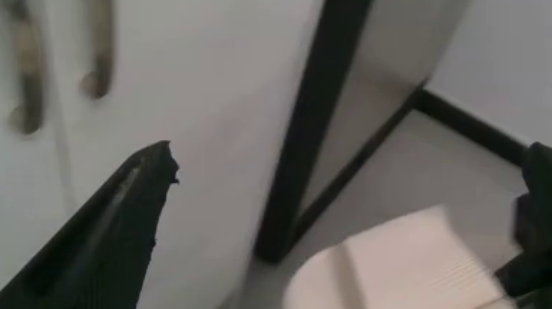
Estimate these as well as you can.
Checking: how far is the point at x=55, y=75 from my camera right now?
24.4 cm
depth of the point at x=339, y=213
117.9 cm
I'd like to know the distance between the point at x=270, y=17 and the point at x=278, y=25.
2.0 cm
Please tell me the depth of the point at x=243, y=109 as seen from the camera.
44.2 cm
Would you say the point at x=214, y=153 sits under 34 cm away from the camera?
Nope
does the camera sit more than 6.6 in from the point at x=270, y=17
Yep
